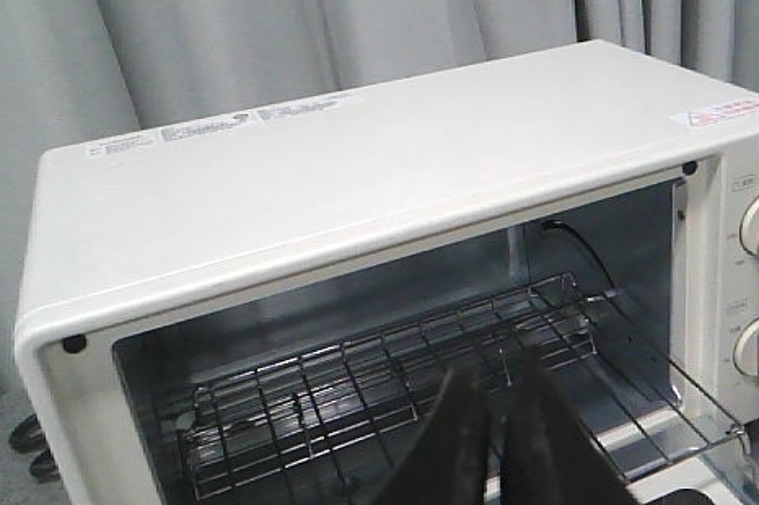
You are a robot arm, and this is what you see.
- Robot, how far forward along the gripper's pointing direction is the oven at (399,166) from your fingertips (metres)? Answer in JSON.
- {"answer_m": 0.253}
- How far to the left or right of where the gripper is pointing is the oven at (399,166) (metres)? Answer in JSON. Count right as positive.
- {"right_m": -0.041}
